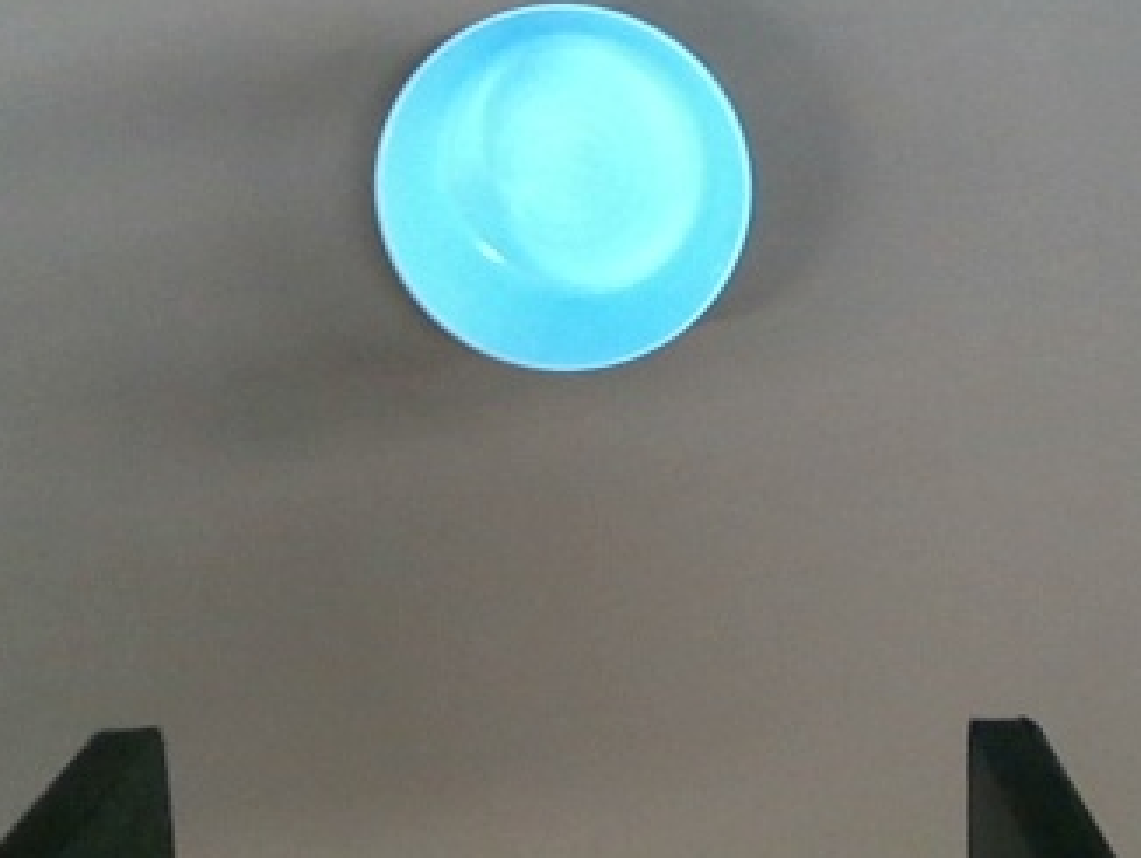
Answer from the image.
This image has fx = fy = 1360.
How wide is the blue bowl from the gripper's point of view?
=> Something like 0.124 meters.
